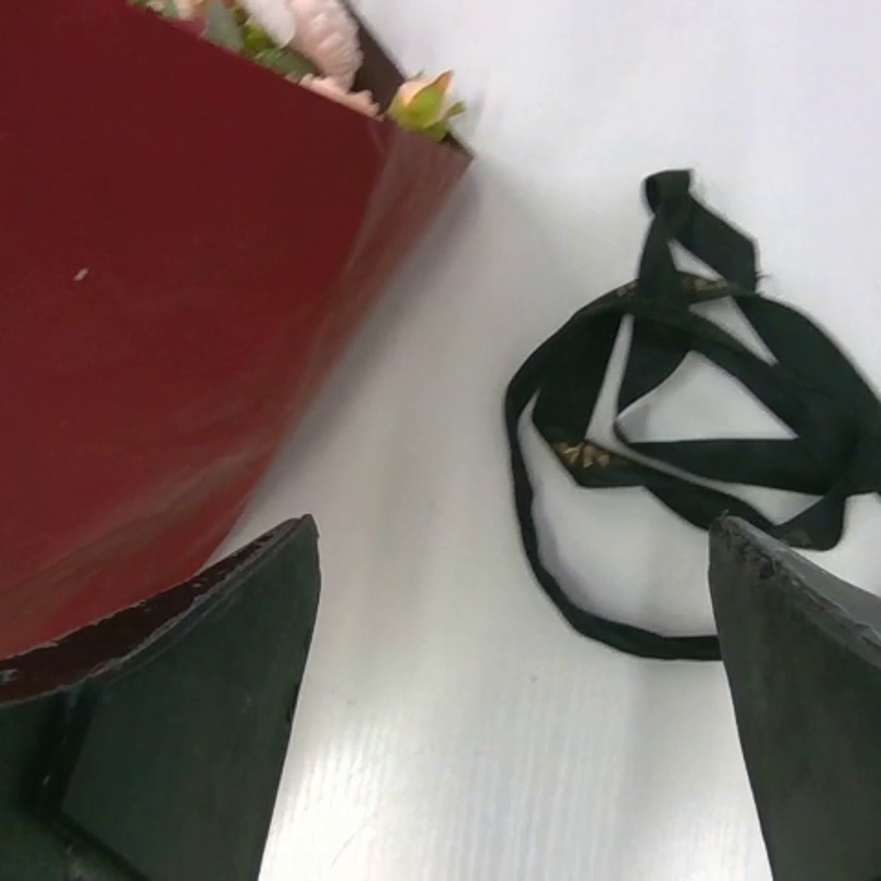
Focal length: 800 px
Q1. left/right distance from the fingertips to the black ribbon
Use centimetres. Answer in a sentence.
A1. The arm's lateral step to align the jaws with the black ribbon is 12.6cm to the right.

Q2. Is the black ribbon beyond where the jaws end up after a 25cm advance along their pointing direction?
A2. no

